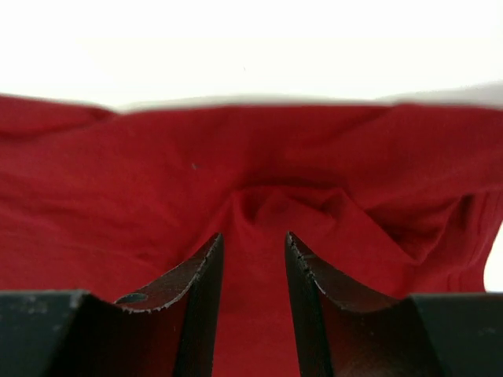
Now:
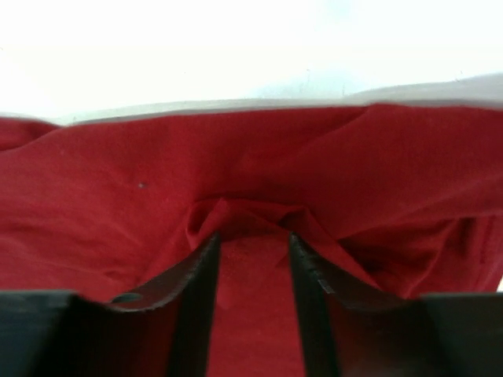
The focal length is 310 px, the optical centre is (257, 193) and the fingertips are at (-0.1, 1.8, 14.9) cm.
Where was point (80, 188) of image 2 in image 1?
[132, 170]
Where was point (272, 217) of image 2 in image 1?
[311, 196]
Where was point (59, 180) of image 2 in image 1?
[112, 162]
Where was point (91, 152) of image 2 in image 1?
[149, 137]
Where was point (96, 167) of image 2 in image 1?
[151, 151]
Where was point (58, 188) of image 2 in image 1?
[109, 170]
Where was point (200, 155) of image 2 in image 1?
[252, 142]
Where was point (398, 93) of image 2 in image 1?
[417, 97]
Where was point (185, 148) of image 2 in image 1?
[238, 135]
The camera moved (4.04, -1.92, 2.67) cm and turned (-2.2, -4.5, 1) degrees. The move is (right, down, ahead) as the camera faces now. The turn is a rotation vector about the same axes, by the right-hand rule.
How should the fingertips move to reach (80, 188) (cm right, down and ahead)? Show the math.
In image 1: (132, 170)
Lens distortion: small
Without the rotation = (132, 170) rotated by (2.2, 4.5, -1) degrees = (159, 161)
Parallax in x = 159 - 80 = 79 px
Pixels from centre = 159 - 257 = -98 px
Depth = (focal length * move right - pixels from centre * move ahead) / parallax = (310 * 4.04 - (-98) * 2.67) / 79 = (1252.4 - (-261.66)) / 79 = 1514.06 / 79 = 19.2 cm
Right of the camera = (x - centre x) * depth / focal length = (80 - 257) * 19.2 / 310 = -11.0 cm
Down from the camera = (y - centre y) * depth / focal length = (188 - 193) * 19.2 / 310 = -0.3 cm
From the fingertips = (right, down, depth) - fingertips = (-11.0, -0.3, 19.2) - (-0.1, 1.8, 14.9) = (-10.9, -2.1, 4.3) cm
Would closing now pinch that exact spot? no
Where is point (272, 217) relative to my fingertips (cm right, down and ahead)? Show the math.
In image 1: (311, 196)
Lens distortion: small
Without the rotation = (311, 196) rotated by (2.2, 4.5, -1) degrees = (336, 183)
Parallax in x = 336 - 272 = 64 px
Pixels from centre = 336 - 257 = 79 px
Depth = (focal length * move right - pixels from centre * move ahead) / parallax = (310 * 4.04 - 79 * 2.67) / 64 = (1252.4 - 210.93) / 64 = 1041.47 / 64 = 16.3 cm
Right of the camera = (x - centre x) * depth / focal length = (272 - 257) * 16.3 / 310 = 0.8 cm
Down from the camera = (y - centre y) * depth / focal length = (217 - 193) * 16.3 / 310 = 1.3 cm
From the fingertips = (right, down, depth) - fingertips = (0.8, 1.3, 16.3) - (-0.1, 1.8, 14.9) = (0.9, -0.5, 1.4) cm
Would closing now pinch that exact spot? maybe
